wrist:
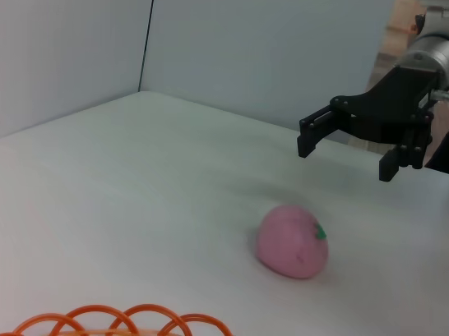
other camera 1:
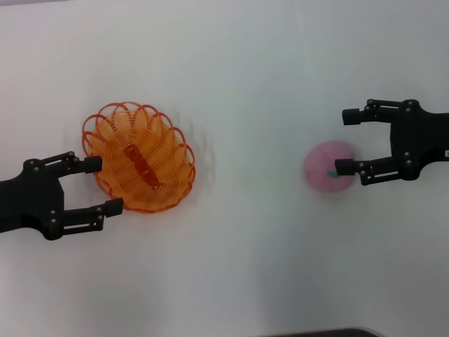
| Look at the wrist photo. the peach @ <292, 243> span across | 2in |
